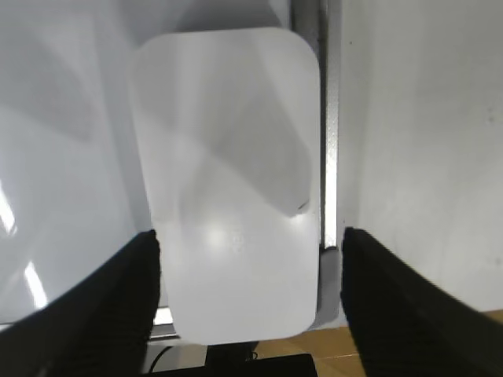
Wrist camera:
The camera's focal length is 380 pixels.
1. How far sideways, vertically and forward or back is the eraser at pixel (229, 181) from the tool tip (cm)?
Left by 1 centimeter, then up by 2 centimeters, then forward by 2 centimeters.
